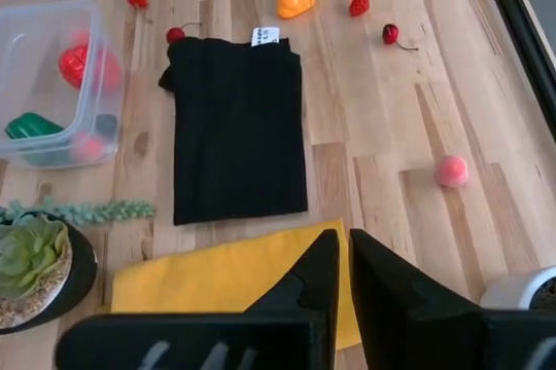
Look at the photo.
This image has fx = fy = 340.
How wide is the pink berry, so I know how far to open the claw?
It measures about 1 inch.
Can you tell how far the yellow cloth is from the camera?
Roughly 13 inches from the viewpoint.
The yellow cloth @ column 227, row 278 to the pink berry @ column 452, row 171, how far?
10 inches
